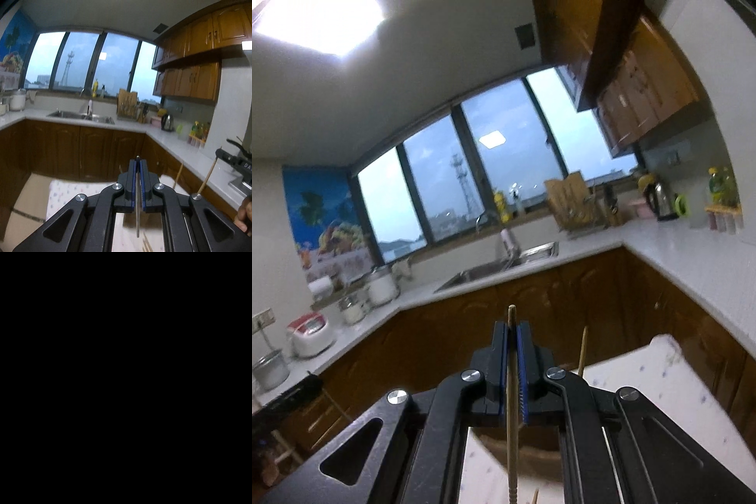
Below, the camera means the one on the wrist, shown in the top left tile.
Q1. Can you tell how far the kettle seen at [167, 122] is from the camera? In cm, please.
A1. 146.7 centimetres

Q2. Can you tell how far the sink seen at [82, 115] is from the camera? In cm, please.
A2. 149.7 centimetres

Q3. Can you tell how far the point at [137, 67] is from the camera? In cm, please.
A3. 180.7 centimetres

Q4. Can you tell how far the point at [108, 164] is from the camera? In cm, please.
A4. 129.6 centimetres

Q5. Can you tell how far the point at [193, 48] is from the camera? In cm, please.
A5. 84.6 centimetres

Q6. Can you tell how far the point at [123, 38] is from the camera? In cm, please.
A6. 164.2 centimetres

